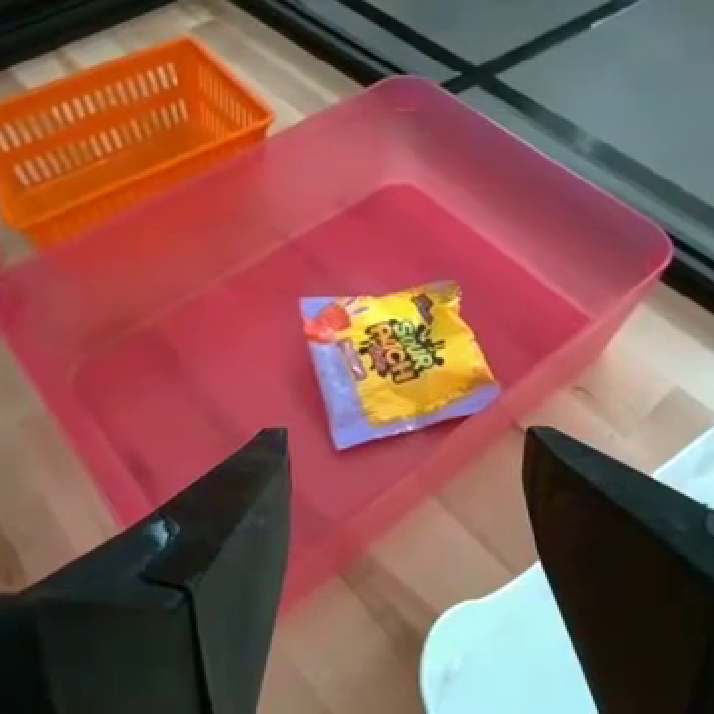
Operator: Would the gripper's fingertips be short of the yellow candy packet after a 40 cm push forward?
Robot: no
Operator: Hey, if the robot just pushed the gripper straight forward, would it end up more than 2 cm off from the yellow candy packet?
Robot: yes
